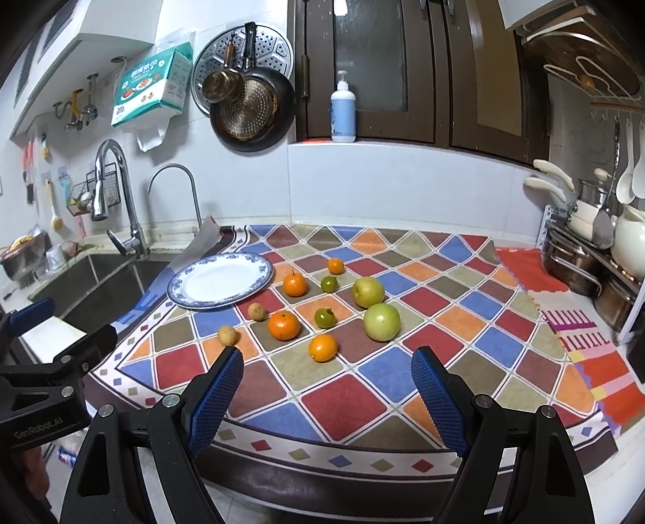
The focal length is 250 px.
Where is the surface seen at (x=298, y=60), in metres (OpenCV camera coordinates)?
(-0.065, -0.529, 0.507)

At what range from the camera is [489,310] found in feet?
1.20

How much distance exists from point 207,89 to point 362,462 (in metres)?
0.69

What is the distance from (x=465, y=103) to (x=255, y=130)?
0.55 meters

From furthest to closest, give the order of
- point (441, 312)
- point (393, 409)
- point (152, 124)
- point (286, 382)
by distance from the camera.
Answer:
point (152, 124)
point (441, 312)
point (286, 382)
point (393, 409)

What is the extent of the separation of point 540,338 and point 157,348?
0.60 meters

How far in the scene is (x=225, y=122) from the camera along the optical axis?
1.701 feet

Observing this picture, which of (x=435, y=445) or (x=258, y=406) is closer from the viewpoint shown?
(x=435, y=445)

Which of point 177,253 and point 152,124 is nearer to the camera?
point 152,124

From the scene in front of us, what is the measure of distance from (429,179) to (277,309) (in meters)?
0.46

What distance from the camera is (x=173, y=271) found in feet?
1.69

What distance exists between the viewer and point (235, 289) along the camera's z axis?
0.45 m

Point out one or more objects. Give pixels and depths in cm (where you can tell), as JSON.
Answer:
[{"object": "pan", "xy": [251, 112], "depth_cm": 50.1}, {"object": "white kettle", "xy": [632, 242]}, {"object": "soap bottle", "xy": [342, 110], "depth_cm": 52.0}, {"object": "empty blue-rimmed white plate", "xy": [179, 290], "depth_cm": 43.1}]

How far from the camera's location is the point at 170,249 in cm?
67.5

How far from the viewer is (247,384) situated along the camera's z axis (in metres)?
0.26

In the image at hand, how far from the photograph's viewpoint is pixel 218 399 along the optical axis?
0.260 feet

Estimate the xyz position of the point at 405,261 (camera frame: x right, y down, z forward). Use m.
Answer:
(0.183, -0.003, 0.540)

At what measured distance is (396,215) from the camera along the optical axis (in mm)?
611
